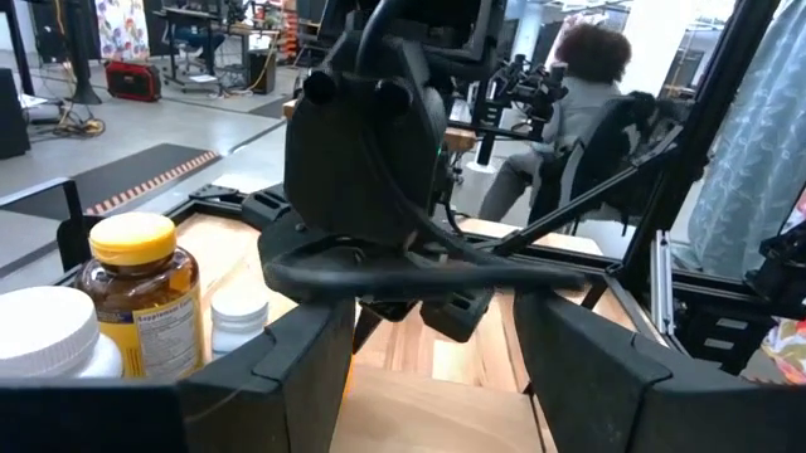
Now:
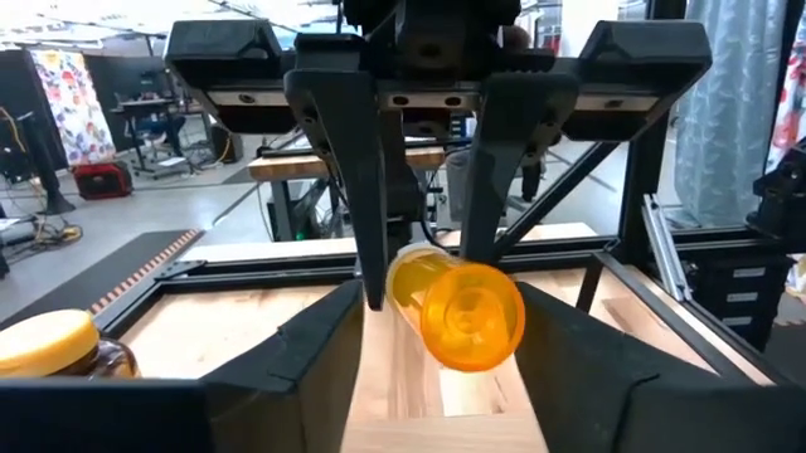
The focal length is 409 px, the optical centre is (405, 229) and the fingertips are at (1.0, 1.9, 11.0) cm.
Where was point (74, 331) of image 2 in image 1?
[162, 236]
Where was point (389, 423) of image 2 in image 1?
[385, 372]
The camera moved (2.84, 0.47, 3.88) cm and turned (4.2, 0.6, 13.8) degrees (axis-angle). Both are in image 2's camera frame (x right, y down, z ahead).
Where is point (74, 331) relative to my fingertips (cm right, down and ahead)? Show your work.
Same point in image 1: (162, 236)
Lens distortion: small
Corrected for the turn = (162, 236) rotated by (-4.2, -0.6, -13.8) degrees = (166, 325)
Disparity in x = 166 - 74 = 92 px
Pixels from centre = 166 - 405 = -239 px
Depth = (focal length * move right - pixels from centre * move ahead) / disparity = (409 * 2.84 - (-239) * 3.88) / 92 = (1161.56 - (-927.32)) / 92 = 2088.88 / 92 = 22.7 cm
Right of the camera ~ -18.6 cm
Down from the camera ~ 5.7 cm
Offset = (right, down, depth) - fingertips = (-18.6, 5.7, 22.7) - (1.0, 1.9, 11.0) = (-19.6, 3.8, 11.7) cm
Between the fingers? no
